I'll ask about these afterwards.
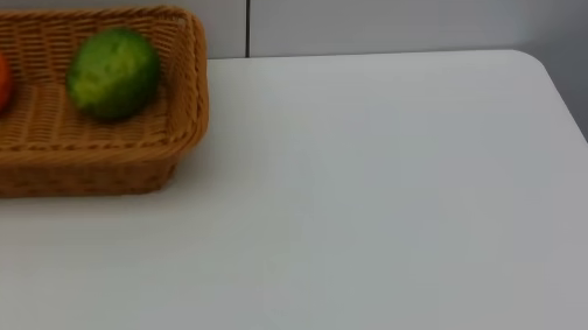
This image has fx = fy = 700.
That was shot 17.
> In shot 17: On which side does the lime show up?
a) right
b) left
b
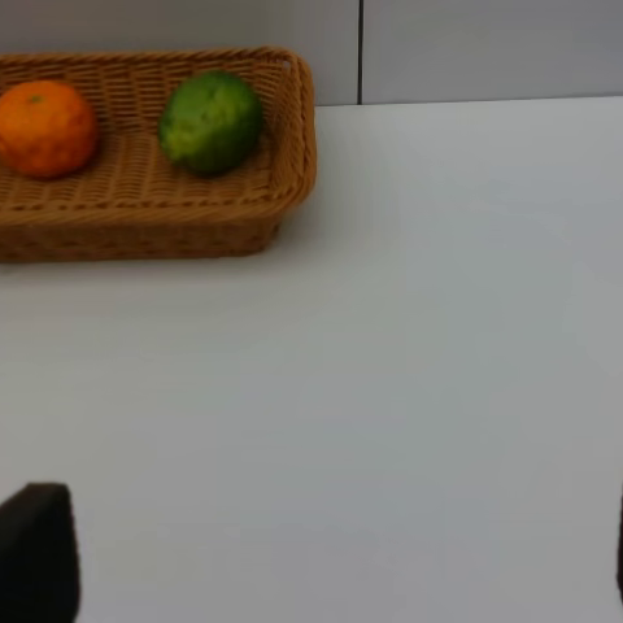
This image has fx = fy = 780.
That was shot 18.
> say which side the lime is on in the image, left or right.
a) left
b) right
a
